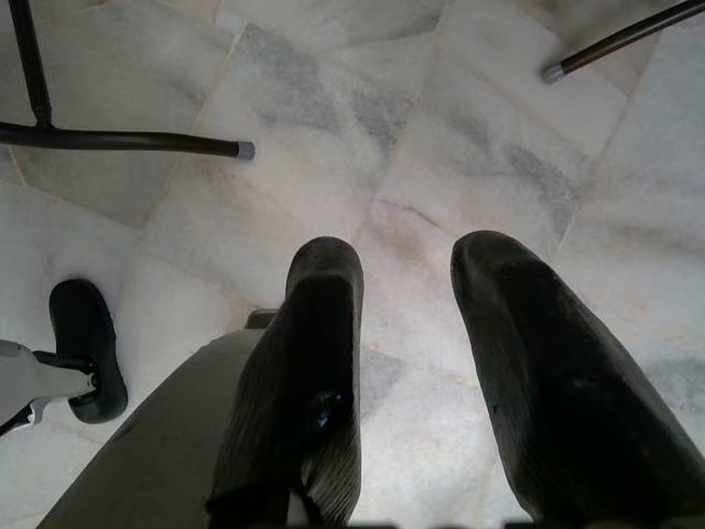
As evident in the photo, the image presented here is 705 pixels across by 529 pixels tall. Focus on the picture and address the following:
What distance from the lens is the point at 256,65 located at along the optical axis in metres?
0.627

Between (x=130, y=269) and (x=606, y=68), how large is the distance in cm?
74.4

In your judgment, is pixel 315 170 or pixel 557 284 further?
pixel 315 170

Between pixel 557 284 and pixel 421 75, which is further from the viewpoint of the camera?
pixel 421 75

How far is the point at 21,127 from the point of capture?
18.23 inches

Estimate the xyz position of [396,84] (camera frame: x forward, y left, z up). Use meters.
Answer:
(0.641, -0.064, 0.251)

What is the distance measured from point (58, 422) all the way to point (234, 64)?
543 mm

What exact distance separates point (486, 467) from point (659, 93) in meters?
0.622

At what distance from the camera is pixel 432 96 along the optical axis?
2.118ft

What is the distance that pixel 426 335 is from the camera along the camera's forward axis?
0.631m

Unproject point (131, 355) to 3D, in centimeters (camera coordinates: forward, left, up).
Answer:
(59.7, 29.2, -12.7)

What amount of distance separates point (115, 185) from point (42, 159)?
97mm

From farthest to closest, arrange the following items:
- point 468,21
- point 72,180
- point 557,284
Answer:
point 468,21, point 72,180, point 557,284

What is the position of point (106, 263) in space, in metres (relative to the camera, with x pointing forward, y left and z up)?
(0.594, 0.325, -0.005)

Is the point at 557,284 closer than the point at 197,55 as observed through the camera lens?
Yes

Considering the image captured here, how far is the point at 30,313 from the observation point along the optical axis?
583mm

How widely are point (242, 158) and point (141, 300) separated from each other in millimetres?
234

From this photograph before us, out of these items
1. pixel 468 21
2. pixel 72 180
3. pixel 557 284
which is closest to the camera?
pixel 557 284

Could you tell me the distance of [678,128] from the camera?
0.685 m

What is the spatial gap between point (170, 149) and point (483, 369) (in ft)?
1.800

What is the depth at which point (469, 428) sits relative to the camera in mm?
632

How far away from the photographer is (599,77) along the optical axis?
670mm

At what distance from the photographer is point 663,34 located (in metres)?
0.679
